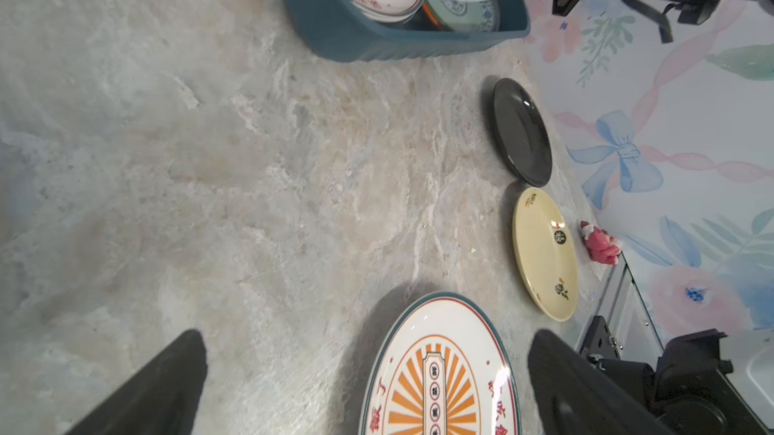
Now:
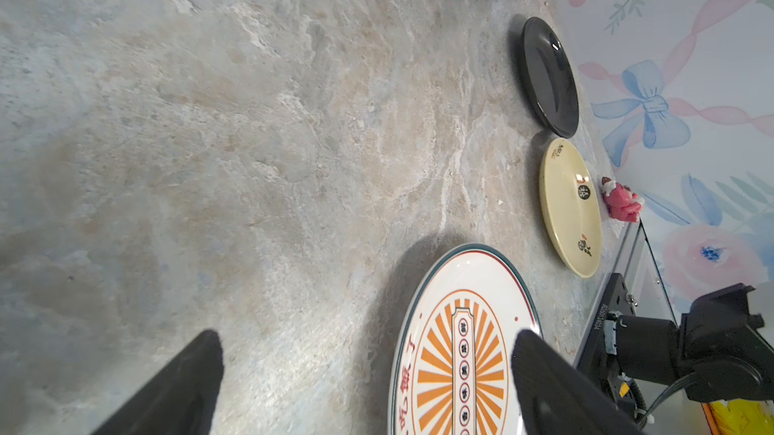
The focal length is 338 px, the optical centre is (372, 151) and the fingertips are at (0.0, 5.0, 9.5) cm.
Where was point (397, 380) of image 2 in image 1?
[367, 420]
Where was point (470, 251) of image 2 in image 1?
[439, 299]
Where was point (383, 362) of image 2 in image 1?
[356, 404]
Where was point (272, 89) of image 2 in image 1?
[262, 164]
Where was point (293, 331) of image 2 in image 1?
[274, 374]
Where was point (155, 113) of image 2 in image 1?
[165, 192]
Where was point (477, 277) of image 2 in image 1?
[447, 323]
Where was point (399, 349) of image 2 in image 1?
[368, 391]
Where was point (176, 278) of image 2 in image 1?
[176, 328]
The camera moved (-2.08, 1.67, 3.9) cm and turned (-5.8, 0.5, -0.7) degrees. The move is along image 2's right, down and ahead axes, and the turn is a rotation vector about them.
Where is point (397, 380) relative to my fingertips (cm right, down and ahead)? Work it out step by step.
In image 1: (367, 420)
Lens distortion: small
With the camera's turn undone = (367, 420) rotated by (5.8, -0.5, 0.7) degrees = (362, 368)
Parallax in x = 362 - 397 = -35 px
Pixels from centre = 362 - 372 = -10 px
Depth = (focal length * move right - pixels from centre * move ahead) / parallax = (338 * (-2.08) - (-10) * 3.9) / (-35) = (-703.04 - (-39)) / (-35) = -664.04 / (-35) = 19.0 cm
Right of the camera ~ 1.5 cm
Down from the camera ~ 12.1 cm
From the fingertips = (right, down, depth) - fingertips = (1.5, 12.1, 19.0) - (0.0, 5.0, 9.5) = (1.5, 7.1, 9.5) cm
Would closing now pinch that exact spot? no
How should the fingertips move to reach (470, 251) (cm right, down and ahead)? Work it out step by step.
In image 1: (439, 299)
Lens distortion: small
With the camera's turn undone = (439, 299) rotated by (5.8, -0.5, 0.7) degrees = (432, 260)
Parallax in x = 432 - 470 = -38 px
Pixels from centre = 432 - 372 = 60 px
Depth = (focal length * move right - pixels from centre * move ahead) / parallax = (338 * (-2.08) - 60 * 3.9) / (-38) = (-703.04 - 234) / (-38) = -937.04 / (-38) = 24.7 cm
Right of the camera ~ 7.2 cm
Down from the camera ~ 6.8 cm
From the fingertips = (right, down, depth) - fingertips = (7.2, 6.8, 24.7) - (0.0, 5.0, 9.5) = (7.2, 1.8, 15.2) cm
Would closing now pinch that exact spot? no
